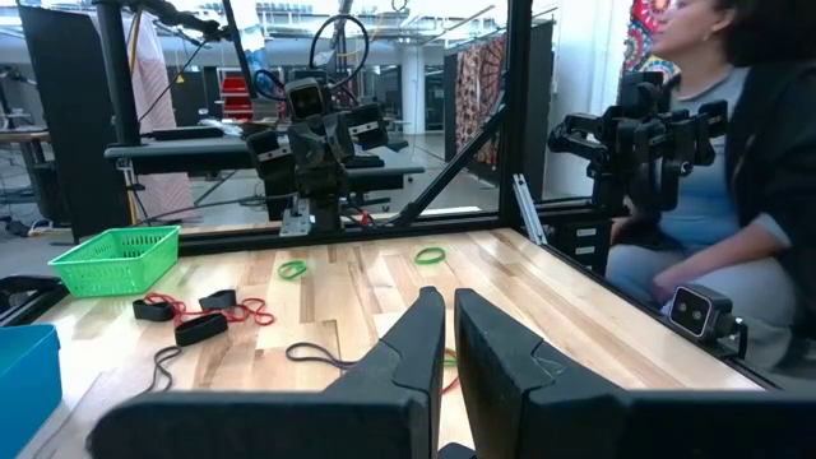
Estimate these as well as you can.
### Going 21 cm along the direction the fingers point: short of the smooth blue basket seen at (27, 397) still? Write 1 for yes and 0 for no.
0

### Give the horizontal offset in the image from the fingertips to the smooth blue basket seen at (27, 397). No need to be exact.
0.31 m to the left

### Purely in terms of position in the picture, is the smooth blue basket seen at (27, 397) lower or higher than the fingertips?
lower

